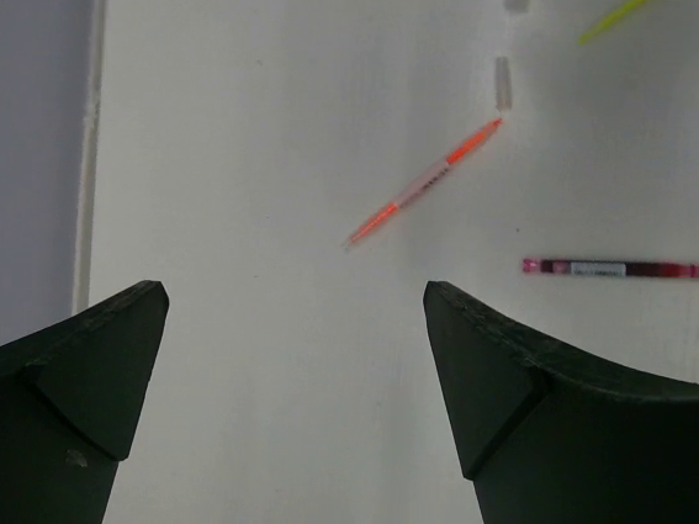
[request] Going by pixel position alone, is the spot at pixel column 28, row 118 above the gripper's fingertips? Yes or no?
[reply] Yes.
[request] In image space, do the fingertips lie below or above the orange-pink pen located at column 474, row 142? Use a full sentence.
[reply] In the picture, the fingertips are below the orange-pink pen located at column 474, row 142.
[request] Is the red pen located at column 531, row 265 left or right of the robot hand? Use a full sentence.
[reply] To line up with the red pen located at column 531, row 265, the gripper must shift right.
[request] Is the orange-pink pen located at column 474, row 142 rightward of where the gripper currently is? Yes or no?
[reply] yes
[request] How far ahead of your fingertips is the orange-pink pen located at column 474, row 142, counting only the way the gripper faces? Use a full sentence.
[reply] The axial distance from the jaws to the orange-pink pen located at column 474, row 142 is 178 millimeters.
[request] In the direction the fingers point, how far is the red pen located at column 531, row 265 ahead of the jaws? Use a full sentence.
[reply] The axial distance from the jaws to the red pen located at column 531, row 265 is 103 millimeters.
